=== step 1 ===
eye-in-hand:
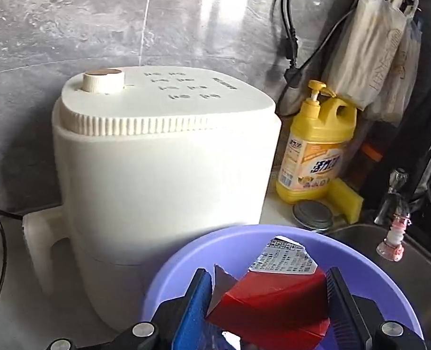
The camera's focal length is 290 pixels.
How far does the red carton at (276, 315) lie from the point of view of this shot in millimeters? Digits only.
103
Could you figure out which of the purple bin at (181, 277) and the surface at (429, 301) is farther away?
surface at (429, 301)
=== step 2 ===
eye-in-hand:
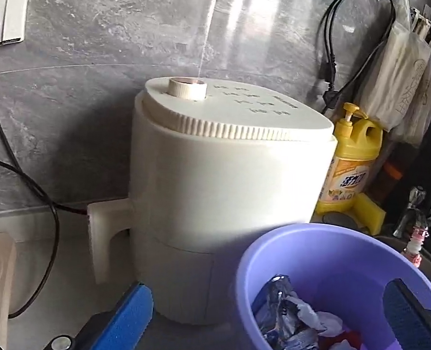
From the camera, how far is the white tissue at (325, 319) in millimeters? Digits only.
260
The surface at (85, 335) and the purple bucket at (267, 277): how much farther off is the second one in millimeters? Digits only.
193
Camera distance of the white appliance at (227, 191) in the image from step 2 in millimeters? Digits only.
238
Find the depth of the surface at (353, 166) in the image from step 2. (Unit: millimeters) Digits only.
542
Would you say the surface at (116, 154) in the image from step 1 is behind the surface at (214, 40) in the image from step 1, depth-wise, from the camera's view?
no
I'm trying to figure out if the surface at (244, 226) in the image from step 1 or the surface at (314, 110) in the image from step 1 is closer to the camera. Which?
surface at (244, 226) in the image from step 1
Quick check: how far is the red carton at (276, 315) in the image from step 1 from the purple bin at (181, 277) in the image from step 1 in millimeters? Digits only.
105
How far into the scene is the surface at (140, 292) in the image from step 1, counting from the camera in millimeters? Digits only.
244
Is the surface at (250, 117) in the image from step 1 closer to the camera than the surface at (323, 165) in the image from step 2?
yes
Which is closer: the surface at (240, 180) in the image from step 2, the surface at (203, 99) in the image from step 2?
surface at (240, 180) in the image from step 2
